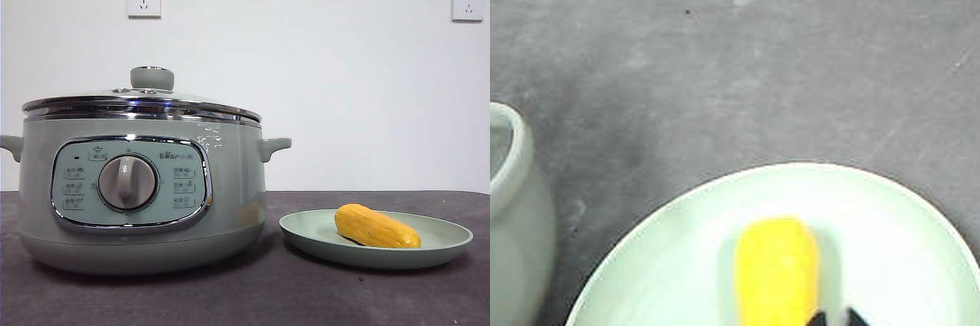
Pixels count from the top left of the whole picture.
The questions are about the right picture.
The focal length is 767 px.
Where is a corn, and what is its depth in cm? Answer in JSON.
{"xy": [775, 295], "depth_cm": 34.2}
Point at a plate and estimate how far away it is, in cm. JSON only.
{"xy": [917, 270], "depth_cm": 37.6}
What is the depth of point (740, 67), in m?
0.509
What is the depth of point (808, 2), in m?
0.543
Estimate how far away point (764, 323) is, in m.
0.335
